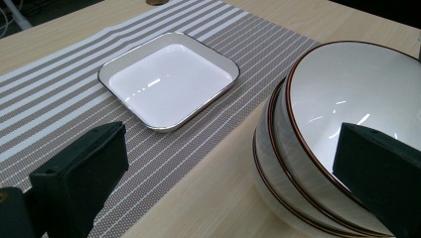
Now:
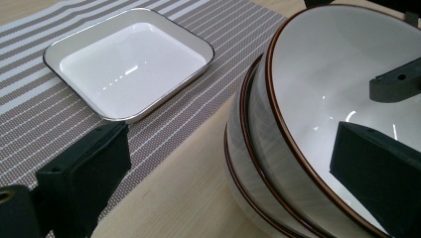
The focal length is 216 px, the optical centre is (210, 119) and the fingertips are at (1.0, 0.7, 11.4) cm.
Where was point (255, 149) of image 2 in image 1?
[279, 151]
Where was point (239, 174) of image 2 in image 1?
[266, 171]
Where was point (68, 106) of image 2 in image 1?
[117, 116]
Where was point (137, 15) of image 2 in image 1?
[171, 38]
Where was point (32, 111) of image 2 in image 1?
[89, 120]
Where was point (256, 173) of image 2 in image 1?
[280, 169]
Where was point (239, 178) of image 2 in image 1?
[266, 175]
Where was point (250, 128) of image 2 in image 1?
[275, 135]
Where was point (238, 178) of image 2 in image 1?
[265, 175]
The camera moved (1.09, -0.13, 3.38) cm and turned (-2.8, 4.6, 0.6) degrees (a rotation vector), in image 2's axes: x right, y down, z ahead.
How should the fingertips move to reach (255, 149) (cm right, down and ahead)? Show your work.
Match in image 1: (279, 151)
Lens distortion: small
With the camera's turn undone = (279, 151) rotated by (2.8, -4.6, -0.6) degrees = (260, 139)
Disparity in y = 139 - 149 = -10 px
Pixels from centre = 139 - 119 = 20 px
Depth = (focal length · move down - pixels from centre · move ahead) / disparity = (216 · (-0.13) - 20 · 3.38) / (-10) = (-28.08 - 67.6) / (-10) = -95.68 / (-10) = 9.6 cm
Right of the camera = (x - centre x) · depth / focal length = (255 - 210) · 9.6 / 216 = 2.0 cm
Down from the camera = (y - centre y) · depth / focal length = (149 - 119) · 9.6 / 216 = 1.3 cm
Offset = (right, down, depth) - fingertips = (2.0, 1.3, 9.6) - (1.0, 0.7, 11.4) = (1.0, 0.6, -1.8) cm
Between the fingers? yes
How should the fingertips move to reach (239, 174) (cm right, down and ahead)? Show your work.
Match in image 1: (266, 171)
Lens distortion: small
With the camera's turn undone = (266, 171) rotated by (2.8, -4.6, -0.6) degrees = (248, 159)
Disparity in y = 159 - 174 = -15 px
Pixels from centre = 159 - 119 = 40 px
Depth = (focal length · move down - pixels from centre · move ahead) / disparity = (216 · (-0.13) - 40 · 3.38) / (-15) = (-28.08 - 135.2) / (-15) = -163.28 / (-15) = 10.9 cm
Right of the camera = (x - centre x) · depth / focal length = (239 - 210) · 10.9 / 216 = 1.5 cm
Down from the camera = (y - centre y) · depth / focal length = (174 - 119) · 10.9 / 216 = 2.8 cm
Offset = (right, down, depth) - fingertips = (1.5, 2.8, 10.9) - (1.0, 0.7, 11.4) = (0.5, 2.1, -0.5) cm
Between the fingers? no
